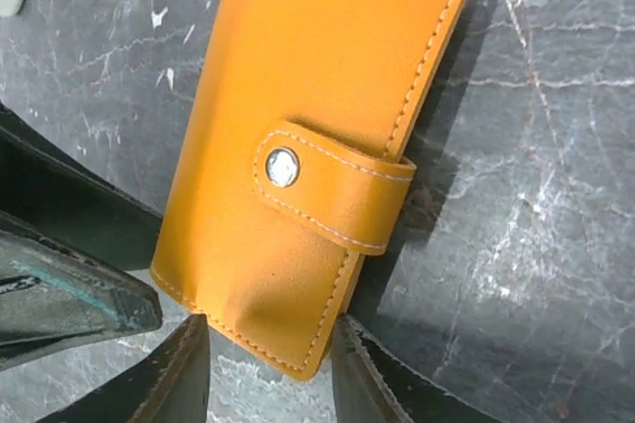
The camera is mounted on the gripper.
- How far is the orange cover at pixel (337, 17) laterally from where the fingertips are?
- Just about 0.6 in to the right.
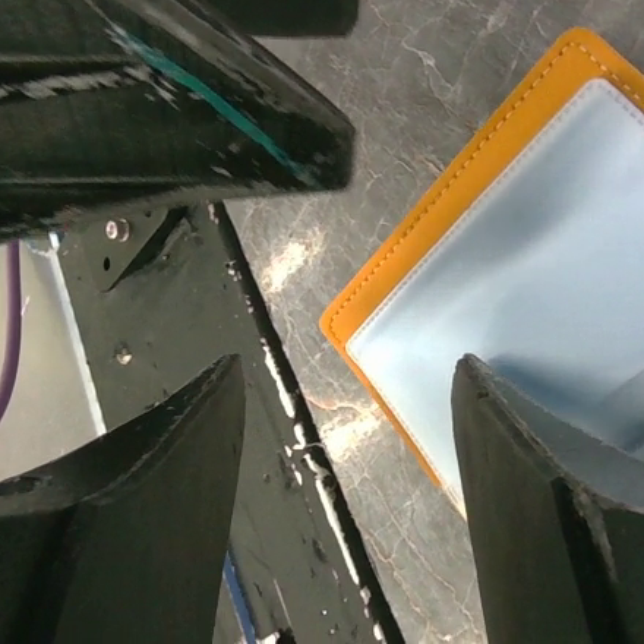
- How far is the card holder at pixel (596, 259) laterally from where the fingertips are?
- Just about 2.1 in to the right.
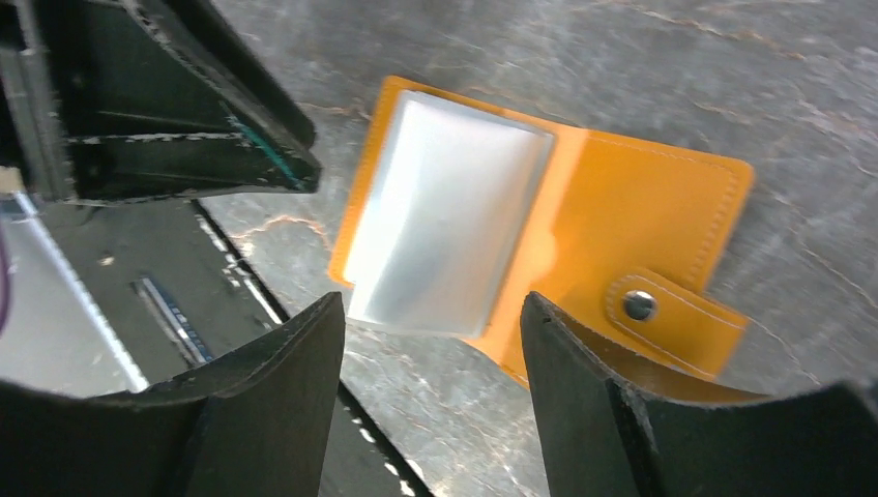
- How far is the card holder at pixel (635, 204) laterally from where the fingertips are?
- Just about 2.7 in to the right.
